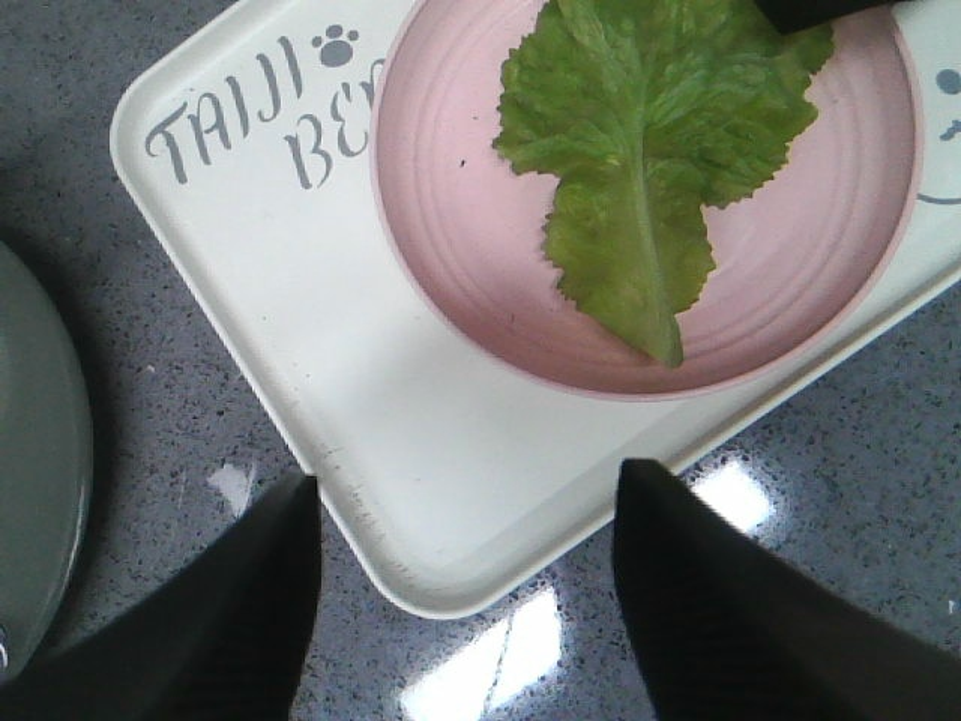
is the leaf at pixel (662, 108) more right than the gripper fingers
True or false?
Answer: true
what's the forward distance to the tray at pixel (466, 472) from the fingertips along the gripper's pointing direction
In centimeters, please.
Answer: Approximately 15.1 centimeters.
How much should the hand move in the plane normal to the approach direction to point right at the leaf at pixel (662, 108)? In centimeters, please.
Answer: The gripper should go 7.9 centimeters right and 4.5 centimeters up.
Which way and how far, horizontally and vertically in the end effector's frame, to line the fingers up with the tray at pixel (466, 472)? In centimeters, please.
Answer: To line the gripper up with the tray at pixel (466, 472) in its own frame, it should move 0.3 centimeters right and 8.8 centimeters down.
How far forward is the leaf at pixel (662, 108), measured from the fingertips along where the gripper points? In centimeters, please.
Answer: Around 19.3 centimeters to go.
